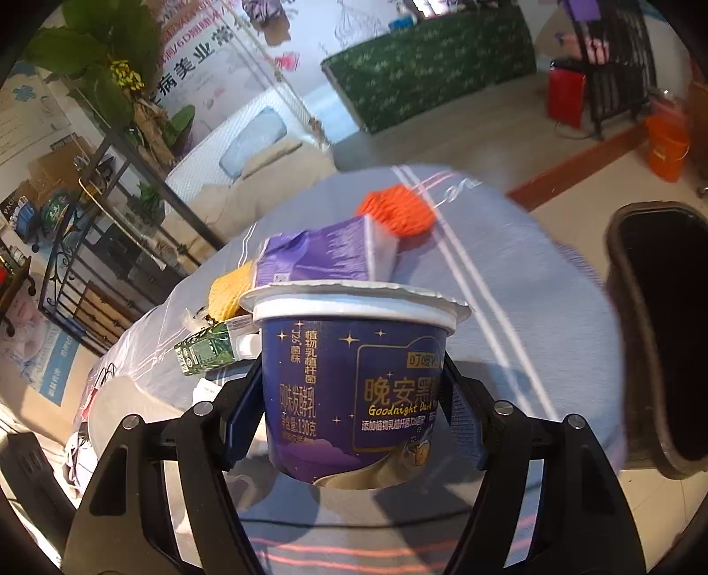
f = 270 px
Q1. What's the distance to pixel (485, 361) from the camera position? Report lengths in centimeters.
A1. approx. 16 cm

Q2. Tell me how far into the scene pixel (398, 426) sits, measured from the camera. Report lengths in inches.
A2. approx. 3 in

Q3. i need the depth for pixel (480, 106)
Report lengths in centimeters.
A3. approx. 144 cm

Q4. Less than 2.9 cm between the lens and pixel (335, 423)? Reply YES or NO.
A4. NO

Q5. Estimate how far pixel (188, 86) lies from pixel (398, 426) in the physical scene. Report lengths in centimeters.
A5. approx. 272 cm

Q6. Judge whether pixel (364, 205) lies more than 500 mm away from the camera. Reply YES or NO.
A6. NO

